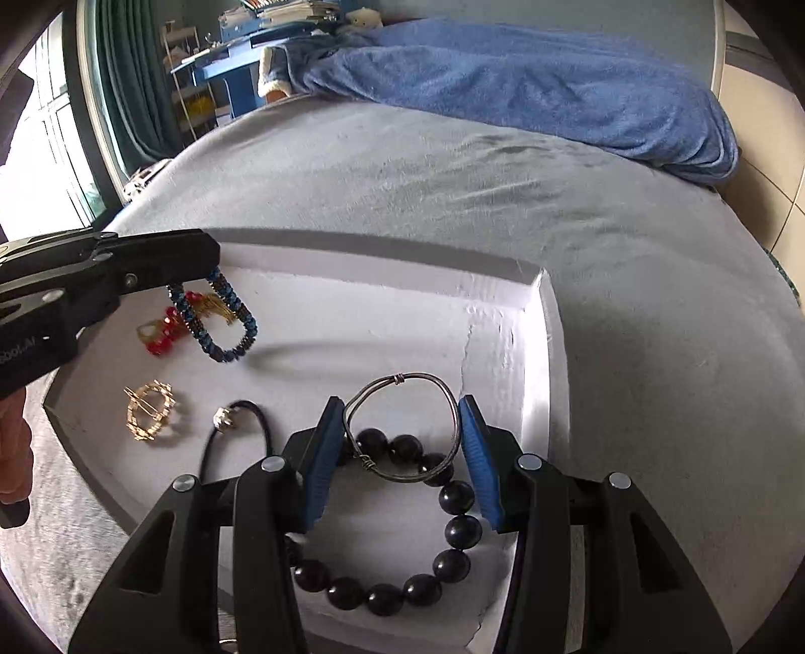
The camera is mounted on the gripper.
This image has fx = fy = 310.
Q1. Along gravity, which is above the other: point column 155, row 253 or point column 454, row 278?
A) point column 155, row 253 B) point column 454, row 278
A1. A)

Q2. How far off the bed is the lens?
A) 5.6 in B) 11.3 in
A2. A)

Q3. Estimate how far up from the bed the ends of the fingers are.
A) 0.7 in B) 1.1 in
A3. A)

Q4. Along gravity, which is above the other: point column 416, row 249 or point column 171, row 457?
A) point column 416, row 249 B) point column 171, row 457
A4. A)

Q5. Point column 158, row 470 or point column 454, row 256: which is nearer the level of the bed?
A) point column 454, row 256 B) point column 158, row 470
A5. B)

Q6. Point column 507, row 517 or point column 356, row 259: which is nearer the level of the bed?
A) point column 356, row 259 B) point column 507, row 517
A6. A)

